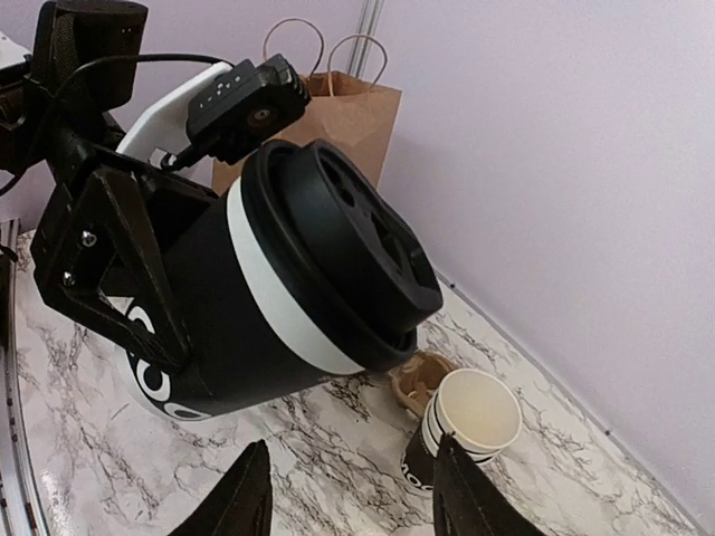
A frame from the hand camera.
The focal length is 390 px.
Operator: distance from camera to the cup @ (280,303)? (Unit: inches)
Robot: The depth is 4.0 in.
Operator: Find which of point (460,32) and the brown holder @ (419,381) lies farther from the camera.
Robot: The farther one is point (460,32).
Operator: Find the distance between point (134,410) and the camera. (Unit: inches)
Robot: 14.5 in or so.
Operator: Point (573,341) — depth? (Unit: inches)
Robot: The camera is 22.2 in from point (573,341).
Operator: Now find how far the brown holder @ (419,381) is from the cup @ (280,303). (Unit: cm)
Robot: The distance is about 44.2 cm.
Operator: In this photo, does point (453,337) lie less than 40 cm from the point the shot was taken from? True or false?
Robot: False
